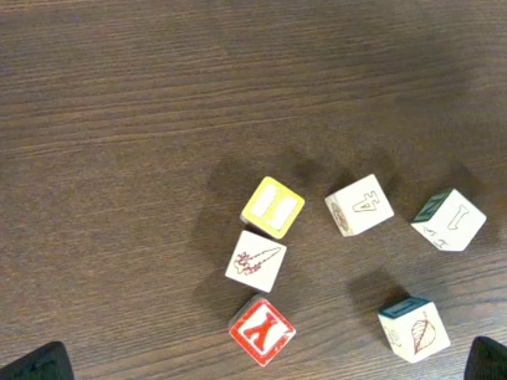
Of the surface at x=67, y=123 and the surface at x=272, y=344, the surface at x=67, y=123 is lower.
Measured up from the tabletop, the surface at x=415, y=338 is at 0.030 metres.
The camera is 0.280 metres above the tabletop.
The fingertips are 0.182 metres off the tabletop.
